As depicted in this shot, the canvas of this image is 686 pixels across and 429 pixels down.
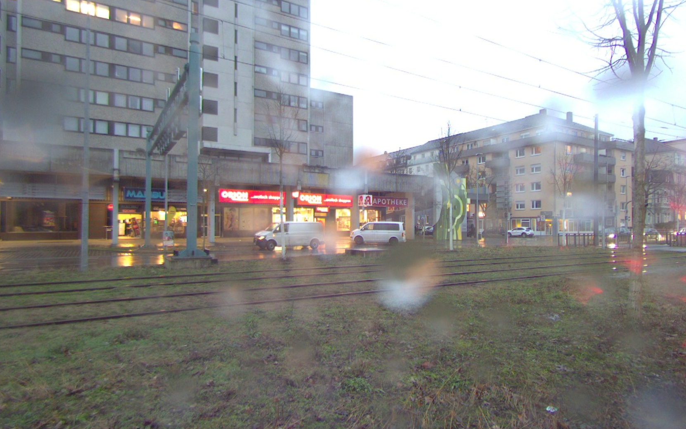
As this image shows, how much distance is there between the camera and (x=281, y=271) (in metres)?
11.1

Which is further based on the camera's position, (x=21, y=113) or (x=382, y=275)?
(x=21, y=113)

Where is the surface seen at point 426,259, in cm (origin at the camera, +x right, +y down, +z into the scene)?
(306, 159, 1492)

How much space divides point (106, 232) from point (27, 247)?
1022 cm

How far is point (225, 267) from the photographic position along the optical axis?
484 inches

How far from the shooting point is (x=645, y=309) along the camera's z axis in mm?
6597

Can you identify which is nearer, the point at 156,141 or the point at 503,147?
the point at 156,141

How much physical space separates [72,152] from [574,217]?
221 feet

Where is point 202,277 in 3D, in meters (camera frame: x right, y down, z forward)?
(-3.35, 1.44, 9.67)

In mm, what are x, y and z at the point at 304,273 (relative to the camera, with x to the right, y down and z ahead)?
(-1008, 1504, 10689)

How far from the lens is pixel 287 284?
28.9ft

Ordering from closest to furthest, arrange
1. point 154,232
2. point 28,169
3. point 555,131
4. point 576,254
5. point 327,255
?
point 327,255 → point 576,254 → point 28,169 → point 154,232 → point 555,131

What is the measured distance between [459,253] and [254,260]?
8.59 metres

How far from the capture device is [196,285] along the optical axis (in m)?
8.53

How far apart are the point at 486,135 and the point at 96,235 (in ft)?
208

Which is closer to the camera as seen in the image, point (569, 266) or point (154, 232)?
point (569, 266)

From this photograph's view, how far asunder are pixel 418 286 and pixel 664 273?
713 centimetres

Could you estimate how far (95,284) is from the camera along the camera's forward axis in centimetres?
862

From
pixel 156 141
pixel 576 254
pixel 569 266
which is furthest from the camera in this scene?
pixel 156 141

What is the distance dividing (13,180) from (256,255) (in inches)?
878

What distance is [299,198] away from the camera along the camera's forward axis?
37.9m

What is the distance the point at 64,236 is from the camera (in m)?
32.7

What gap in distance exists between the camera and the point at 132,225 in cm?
3633
